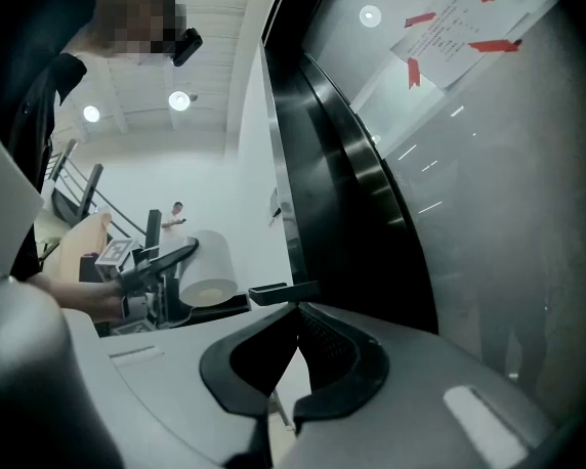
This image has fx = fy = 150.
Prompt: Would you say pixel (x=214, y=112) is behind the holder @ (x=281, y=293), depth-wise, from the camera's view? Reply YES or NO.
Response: YES

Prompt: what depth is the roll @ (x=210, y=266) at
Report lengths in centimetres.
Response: About 20.3 cm.

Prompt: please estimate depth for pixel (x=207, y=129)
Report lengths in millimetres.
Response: Estimated at 4065 mm.

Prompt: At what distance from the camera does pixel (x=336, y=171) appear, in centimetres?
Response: I'd estimate 39.3 cm.

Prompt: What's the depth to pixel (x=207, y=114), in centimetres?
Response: Roughly 372.1 cm from the viewpoint.

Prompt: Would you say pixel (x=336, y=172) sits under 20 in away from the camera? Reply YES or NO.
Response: YES

